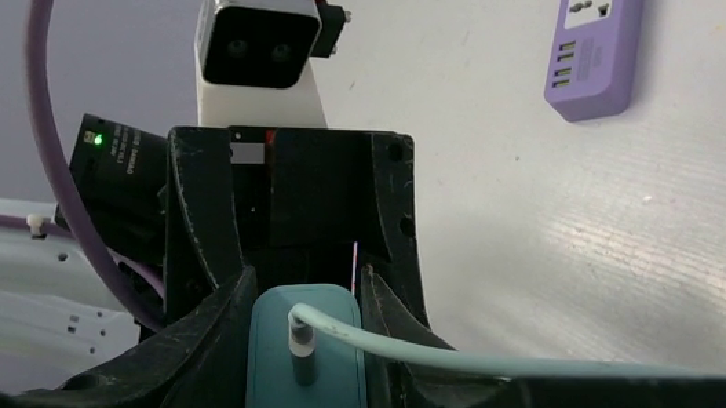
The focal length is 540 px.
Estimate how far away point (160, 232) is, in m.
0.285
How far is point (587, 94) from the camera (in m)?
0.369
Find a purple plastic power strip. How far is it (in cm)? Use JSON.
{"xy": [590, 76], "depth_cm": 37.1}
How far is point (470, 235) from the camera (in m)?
0.442
